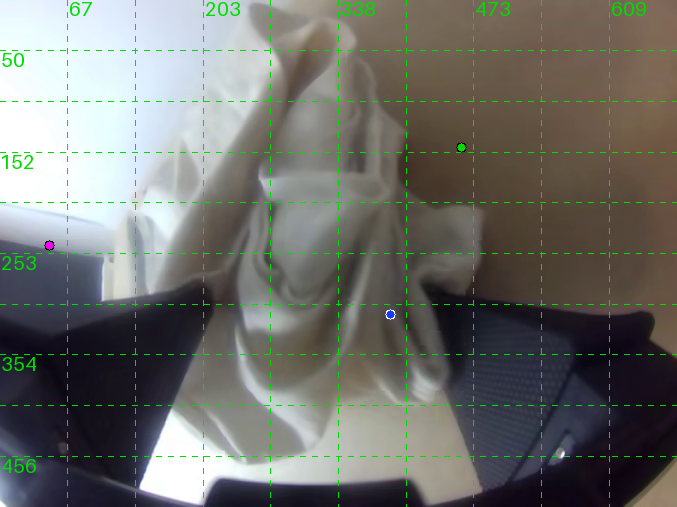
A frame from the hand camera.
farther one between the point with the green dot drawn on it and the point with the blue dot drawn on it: the point with the green dot drawn on it
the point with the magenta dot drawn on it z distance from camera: 44.5 inches
